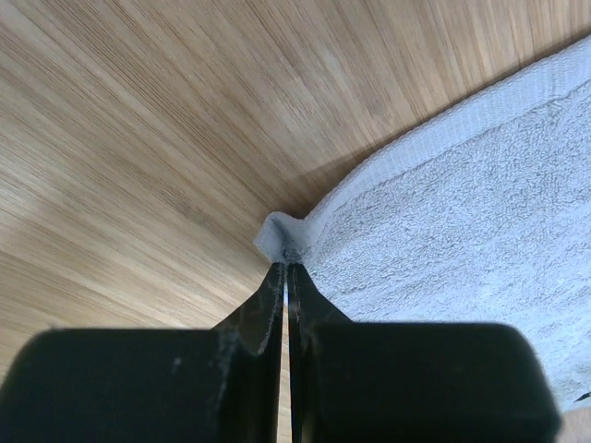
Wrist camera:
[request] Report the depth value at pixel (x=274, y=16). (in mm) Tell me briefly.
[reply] 89 mm or so.
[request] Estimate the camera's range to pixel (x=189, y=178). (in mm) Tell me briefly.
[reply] Depth: 114 mm.
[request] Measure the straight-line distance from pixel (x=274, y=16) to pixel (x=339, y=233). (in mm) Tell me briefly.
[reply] Estimated: 80 mm.
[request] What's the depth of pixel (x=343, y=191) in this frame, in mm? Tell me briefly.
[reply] Roughly 130 mm from the viewpoint.
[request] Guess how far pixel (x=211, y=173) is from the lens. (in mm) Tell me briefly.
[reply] Approximately 115 mm.
